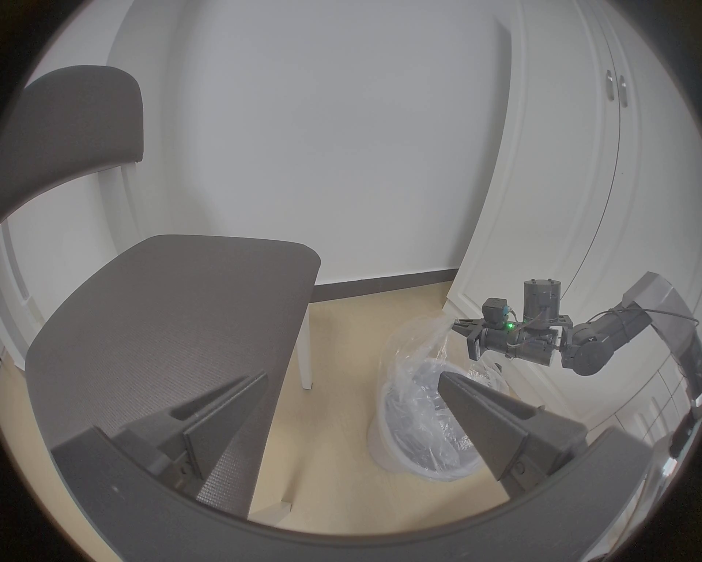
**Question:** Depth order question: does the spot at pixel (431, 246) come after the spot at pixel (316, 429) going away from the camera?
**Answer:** yes

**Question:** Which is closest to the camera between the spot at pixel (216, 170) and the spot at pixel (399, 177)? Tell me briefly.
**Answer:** The spot at pixel (216, 170) is in front.

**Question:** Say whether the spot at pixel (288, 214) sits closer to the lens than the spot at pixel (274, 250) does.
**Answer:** no

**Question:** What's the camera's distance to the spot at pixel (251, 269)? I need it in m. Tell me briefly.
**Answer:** Roughly 0.209 meters.

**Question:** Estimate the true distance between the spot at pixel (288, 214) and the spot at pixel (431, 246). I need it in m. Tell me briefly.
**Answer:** About 0.689 meters.

